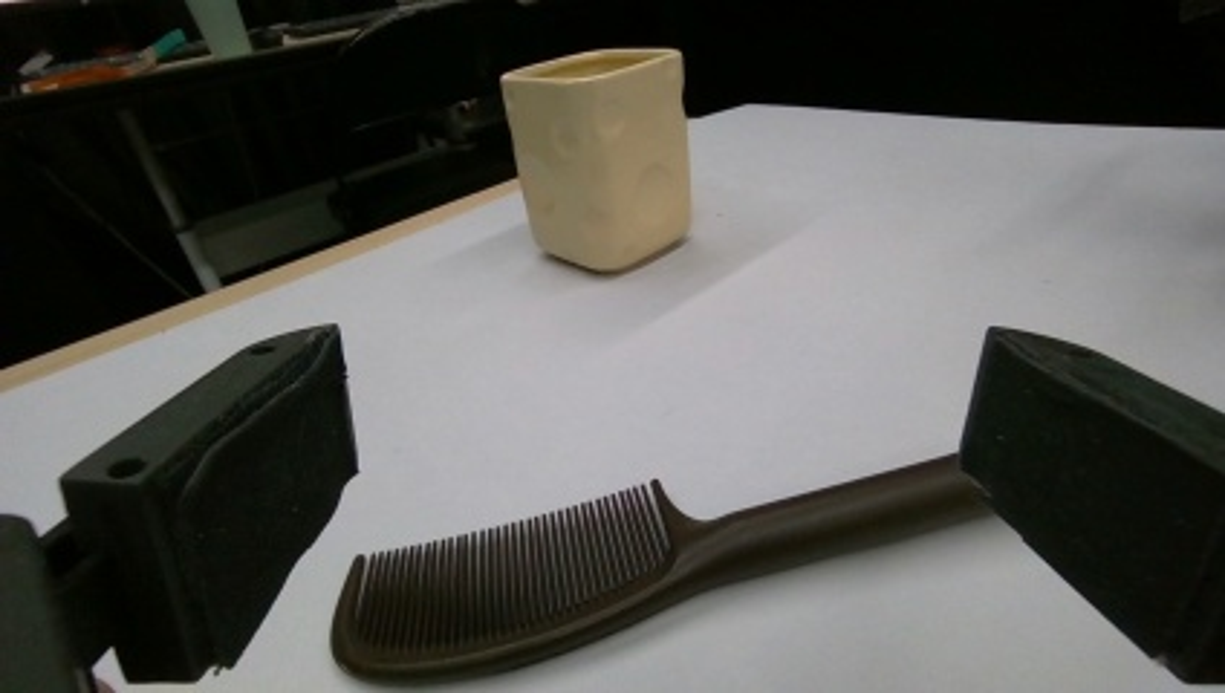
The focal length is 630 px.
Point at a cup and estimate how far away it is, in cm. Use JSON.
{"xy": [596, 122], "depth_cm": 31.6}
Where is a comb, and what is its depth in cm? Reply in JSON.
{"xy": [478, 602], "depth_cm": 18.5}
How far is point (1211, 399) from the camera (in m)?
0.224
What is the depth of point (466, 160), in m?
1.512
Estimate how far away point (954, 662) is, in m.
0.157
